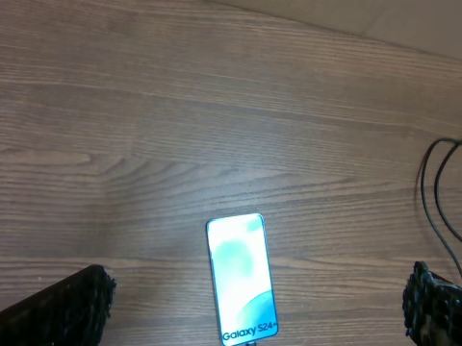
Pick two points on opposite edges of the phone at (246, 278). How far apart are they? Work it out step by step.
Physical span ≈ 7.3 cm
Edge pixels: (214, 283), (269, 275)
Apparent span = √((269 - 214)² + (283 - 275)²) = 56 px
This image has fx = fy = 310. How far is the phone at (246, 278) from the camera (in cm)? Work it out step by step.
Distance = focal length · physical span / apparent span = 310 · 7.3 / 56 = 40.4 cm
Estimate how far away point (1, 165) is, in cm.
35.4
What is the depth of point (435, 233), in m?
0.518
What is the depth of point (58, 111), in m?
0.383
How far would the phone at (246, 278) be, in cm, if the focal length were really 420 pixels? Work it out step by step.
Distance = focal length · physical span / apparent span = 420 · 7.3 / 56 = 54.8 cm
